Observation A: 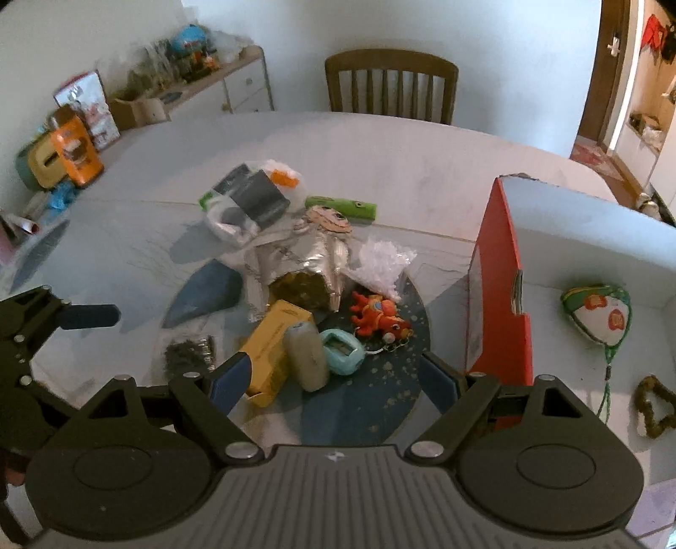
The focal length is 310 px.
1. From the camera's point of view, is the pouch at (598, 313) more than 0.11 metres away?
Yes
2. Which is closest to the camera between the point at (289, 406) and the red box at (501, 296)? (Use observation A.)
The red box at (501, 296), I think.
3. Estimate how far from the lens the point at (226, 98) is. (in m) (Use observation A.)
That's 0.862 metres.
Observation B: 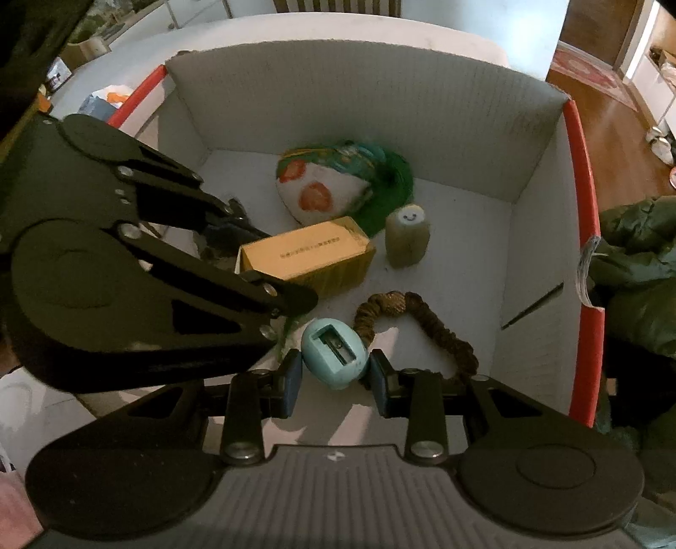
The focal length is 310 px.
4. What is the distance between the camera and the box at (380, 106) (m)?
The box at (380, 106) sits about 0.171 metres away.
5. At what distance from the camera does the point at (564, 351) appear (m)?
Its depth is about 0.086 metres.
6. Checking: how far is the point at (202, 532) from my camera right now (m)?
Somewhere near 0.032 metres.
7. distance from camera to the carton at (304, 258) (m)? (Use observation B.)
Approximately 0.157 metres.
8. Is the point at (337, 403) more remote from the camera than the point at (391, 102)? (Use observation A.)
No
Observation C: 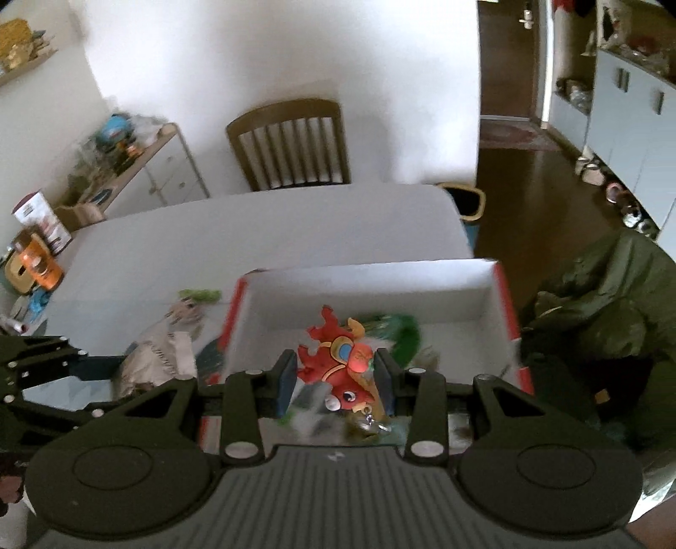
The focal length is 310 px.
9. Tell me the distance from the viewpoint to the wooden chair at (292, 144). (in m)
That's 1.094 metres.
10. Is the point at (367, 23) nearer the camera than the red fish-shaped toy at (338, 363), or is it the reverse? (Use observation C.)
Should be the red fish-shaped toy at (338, 363).
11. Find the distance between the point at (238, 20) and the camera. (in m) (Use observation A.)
I'd say 0.869 metres.
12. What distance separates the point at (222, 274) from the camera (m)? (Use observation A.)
About 0.294 metres from the camera.
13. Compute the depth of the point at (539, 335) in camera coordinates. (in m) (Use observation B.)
It's roughly 0.112 metres from the lens.
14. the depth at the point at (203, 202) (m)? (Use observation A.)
It's about 0.303 metres away.
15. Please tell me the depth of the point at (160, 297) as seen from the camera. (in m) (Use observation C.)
The camera is 0.515 metres from the point at (160, 297).
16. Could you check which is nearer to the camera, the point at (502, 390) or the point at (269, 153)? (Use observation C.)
The point at (502, 390) is nearer.
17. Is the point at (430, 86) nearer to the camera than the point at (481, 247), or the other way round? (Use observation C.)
The point at (430, 86), by the look of it.
